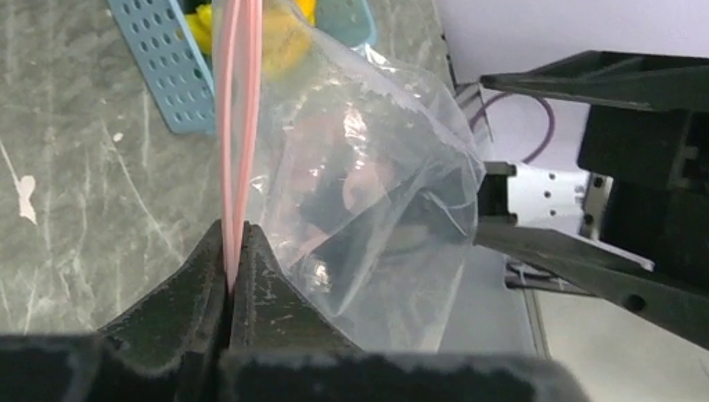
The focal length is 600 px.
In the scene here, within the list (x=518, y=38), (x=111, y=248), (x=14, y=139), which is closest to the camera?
(x=14, y=139)

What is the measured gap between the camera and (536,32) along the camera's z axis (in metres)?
0.814

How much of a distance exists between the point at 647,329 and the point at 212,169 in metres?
0.777

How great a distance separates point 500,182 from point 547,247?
0.989ft

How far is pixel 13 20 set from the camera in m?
0.368

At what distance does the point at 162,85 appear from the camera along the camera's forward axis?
1.434 feet

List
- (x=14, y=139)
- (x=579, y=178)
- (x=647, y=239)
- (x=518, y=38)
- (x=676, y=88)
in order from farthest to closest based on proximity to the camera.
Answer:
(x=518, y=38) → (x=579, y=178) → (x=14, y=139) → (x=647, y=239) → (x=676, y=88)

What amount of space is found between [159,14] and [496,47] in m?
0.572

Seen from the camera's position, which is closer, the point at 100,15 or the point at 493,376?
the point at 493,376

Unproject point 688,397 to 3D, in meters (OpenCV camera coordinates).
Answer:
(0.506, 0.298, 1.018)

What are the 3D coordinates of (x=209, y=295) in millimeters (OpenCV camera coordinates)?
(-23, 15, 94)

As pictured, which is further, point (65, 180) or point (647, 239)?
point (65, 180)

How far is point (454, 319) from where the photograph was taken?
0.839 meters

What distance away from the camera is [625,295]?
10.99 inches

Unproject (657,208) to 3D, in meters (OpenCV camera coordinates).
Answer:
(0.142, 0.003, 0.309)

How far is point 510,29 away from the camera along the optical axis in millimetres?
831

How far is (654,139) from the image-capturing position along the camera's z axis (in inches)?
11.61

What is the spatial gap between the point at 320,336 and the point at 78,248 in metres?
0.381

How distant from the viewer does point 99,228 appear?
0.422 meters

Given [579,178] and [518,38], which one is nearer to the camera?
[579,178]

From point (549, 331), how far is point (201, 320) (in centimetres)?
108.5

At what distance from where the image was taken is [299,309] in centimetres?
9.1

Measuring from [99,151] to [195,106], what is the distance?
8.0 centimetres
